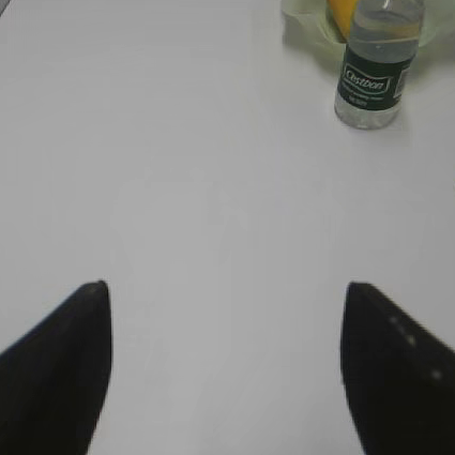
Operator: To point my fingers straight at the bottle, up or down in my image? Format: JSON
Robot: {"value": "up"}
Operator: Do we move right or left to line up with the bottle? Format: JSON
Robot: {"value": "right"}
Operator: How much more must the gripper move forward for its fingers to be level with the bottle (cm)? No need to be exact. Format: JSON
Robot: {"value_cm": 33}
